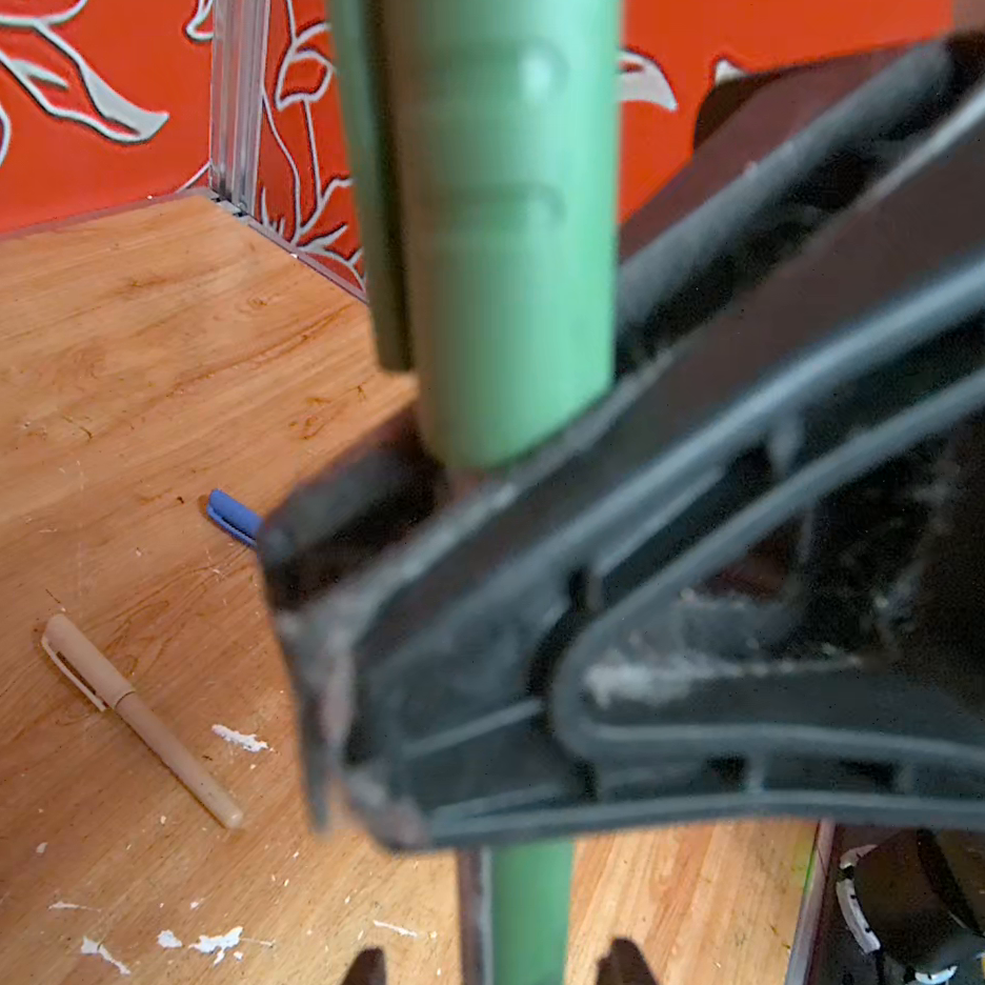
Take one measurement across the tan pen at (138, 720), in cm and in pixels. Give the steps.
Real size ≈ 13.7 cm
Opposite edges: (47, 626), (239, 825)
Size in the image = √((239 - 47)² + (825 - 626)²) = 277 px
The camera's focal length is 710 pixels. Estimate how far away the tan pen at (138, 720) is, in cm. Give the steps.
Distance = focal length × real size / size in the image = 710 × 13.7 / 277 = 35.1 cm
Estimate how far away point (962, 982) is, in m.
0.39
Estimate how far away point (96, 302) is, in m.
0.54
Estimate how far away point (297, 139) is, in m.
0.71
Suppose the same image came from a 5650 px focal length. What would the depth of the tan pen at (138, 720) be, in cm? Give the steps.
Distance = focal length × real size / size in the image = 5650 × 13.7 / 277 = 279.4 cm
